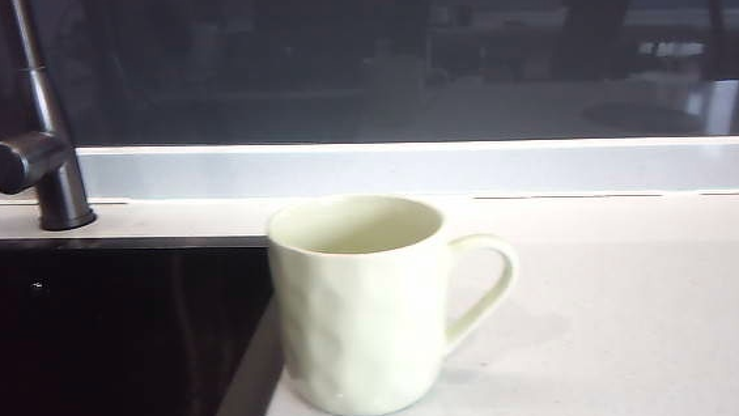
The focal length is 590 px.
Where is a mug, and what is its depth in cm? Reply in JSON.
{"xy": [361, 264], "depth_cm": 25.5}
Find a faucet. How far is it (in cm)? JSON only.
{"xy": [38, 160], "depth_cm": 49.6}
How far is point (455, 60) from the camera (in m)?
0.587
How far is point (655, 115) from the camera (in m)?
0.608
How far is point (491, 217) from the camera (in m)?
0.558
